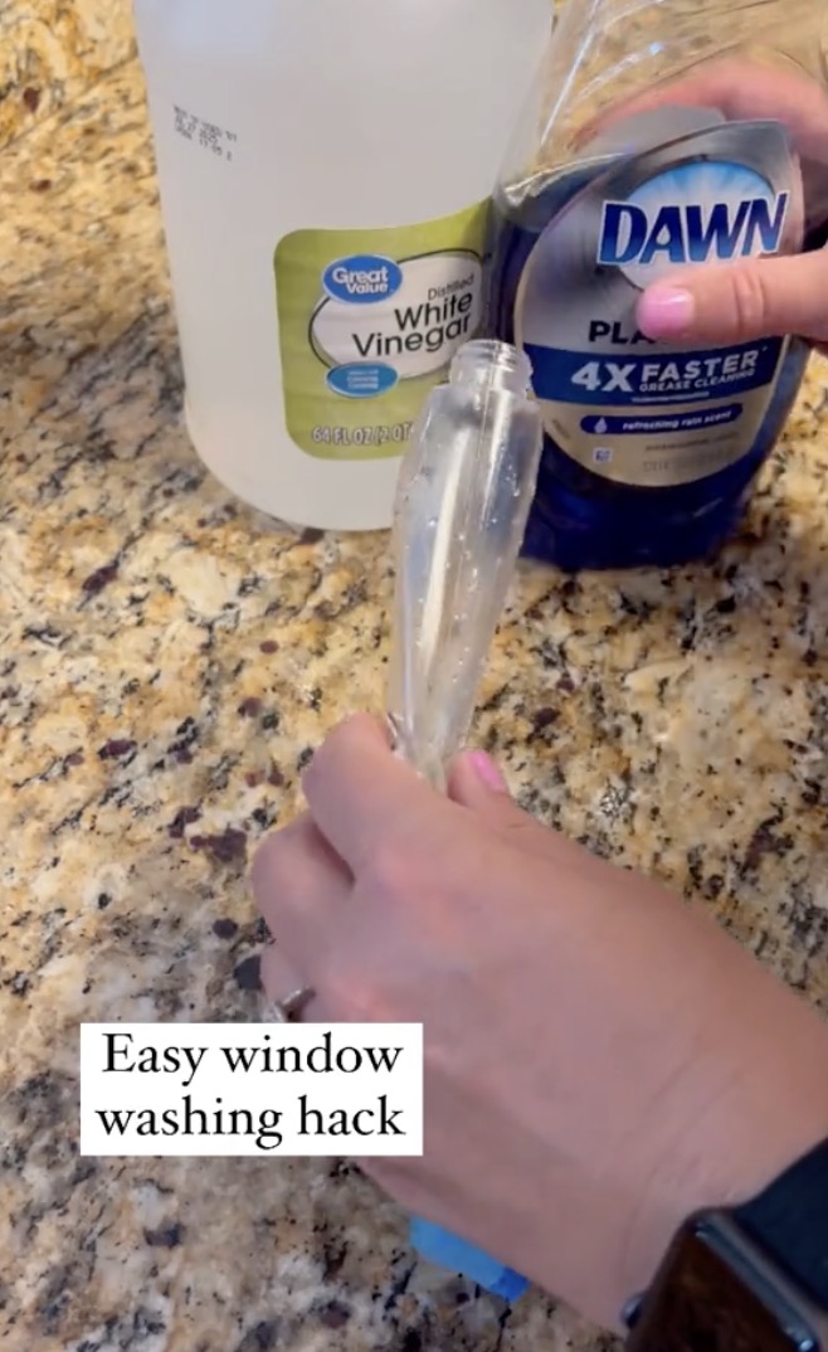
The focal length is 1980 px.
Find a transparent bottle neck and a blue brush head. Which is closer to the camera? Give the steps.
Transparent bottle neck: at (492, 368), depth ≈ 50.1 cm
Blue brush head: at (466, 1260), depth ≈ 45.3 cm
Comparison: 45.3 < 50.1
Closer to the camera: blue brush head
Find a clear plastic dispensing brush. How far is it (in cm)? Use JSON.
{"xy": [456, 604], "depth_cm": 50.4}
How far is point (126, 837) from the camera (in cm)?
53.5
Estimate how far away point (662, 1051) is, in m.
0.42
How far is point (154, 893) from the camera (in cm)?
52.2
